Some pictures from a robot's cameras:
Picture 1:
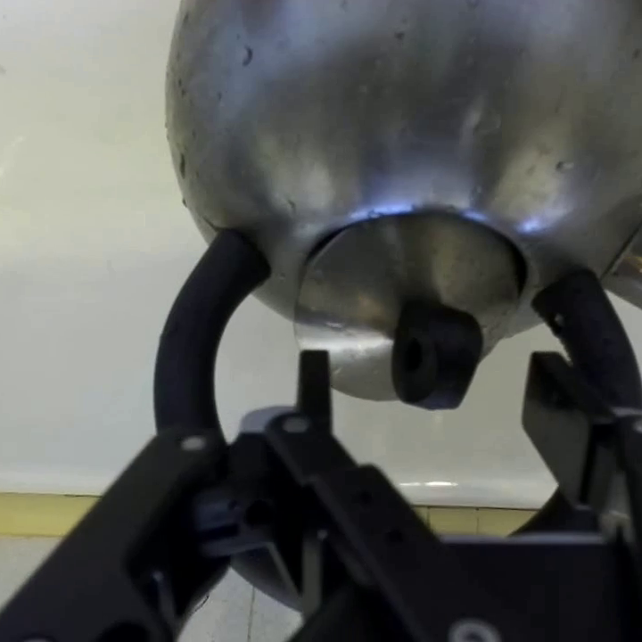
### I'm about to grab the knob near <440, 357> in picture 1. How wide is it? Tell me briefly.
Around 0.020 meters, I'd say.

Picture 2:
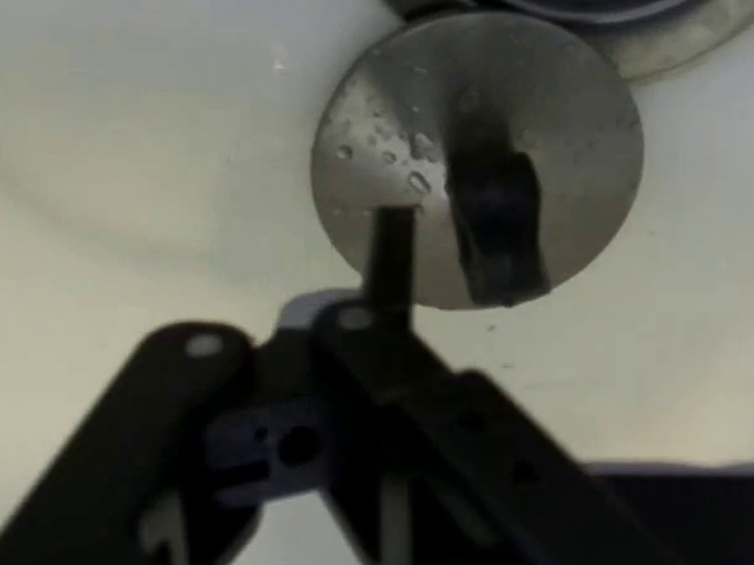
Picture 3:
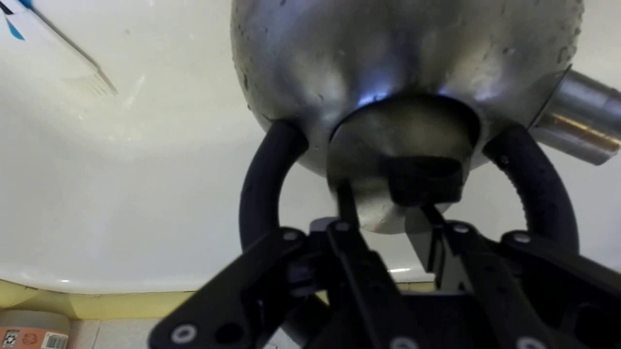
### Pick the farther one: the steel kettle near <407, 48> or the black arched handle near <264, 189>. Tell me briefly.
The black arched handle lies farther out.

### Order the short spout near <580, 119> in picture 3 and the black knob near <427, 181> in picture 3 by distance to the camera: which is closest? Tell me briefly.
The black knob is the nearer one.

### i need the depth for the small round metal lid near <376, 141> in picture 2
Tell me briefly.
Roughly 0.202 meters from the viewpoint.

